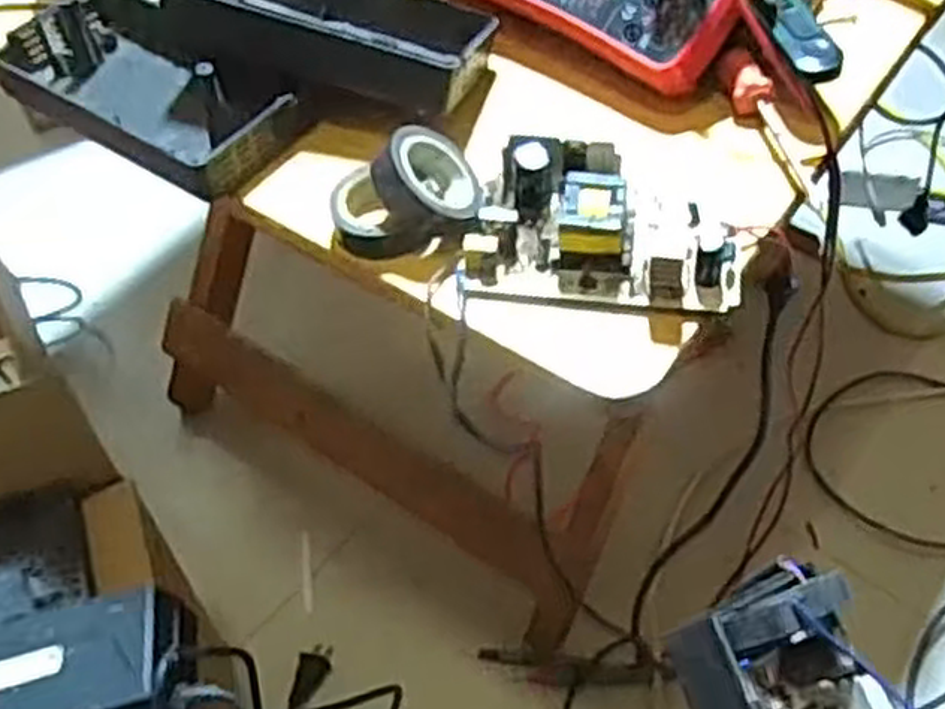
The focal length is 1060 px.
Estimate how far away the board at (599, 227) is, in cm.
47.4
